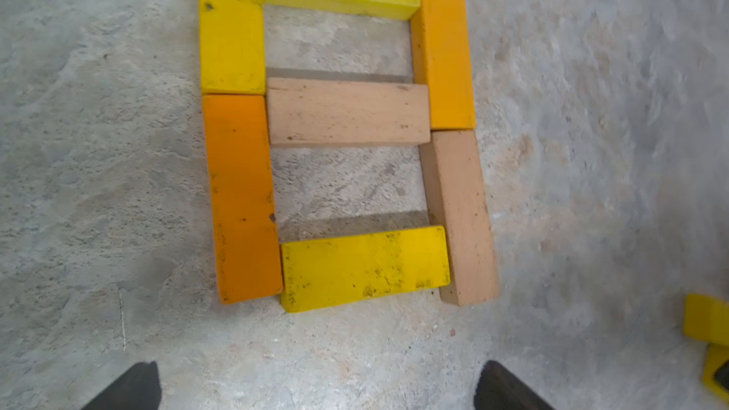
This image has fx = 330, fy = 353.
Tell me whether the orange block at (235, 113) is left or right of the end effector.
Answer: For the orange block at (235, 113), it's left.
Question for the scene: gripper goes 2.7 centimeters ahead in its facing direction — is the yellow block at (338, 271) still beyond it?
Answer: Yes
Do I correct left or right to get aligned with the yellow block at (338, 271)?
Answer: Right, judging by the image.
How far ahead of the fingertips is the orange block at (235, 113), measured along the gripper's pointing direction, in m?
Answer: About 0.088 meters along the axis.
